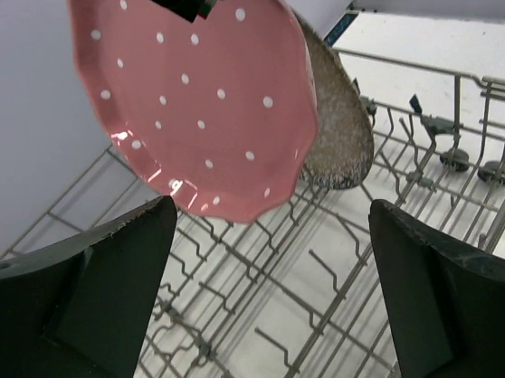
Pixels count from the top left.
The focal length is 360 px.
In this view, are the fingertips located to the right of the speckled plate at 204,103? Write 1 for yes and 0 for no. 1
Which way does the speckled plate at 204,103 need to move relative to the camera to reach the rack at 272,297, farther or closer? farther
Which way in the image, up or down, should the robot move the speckled plate at 204,103 to put it at the rack at 272,297? down
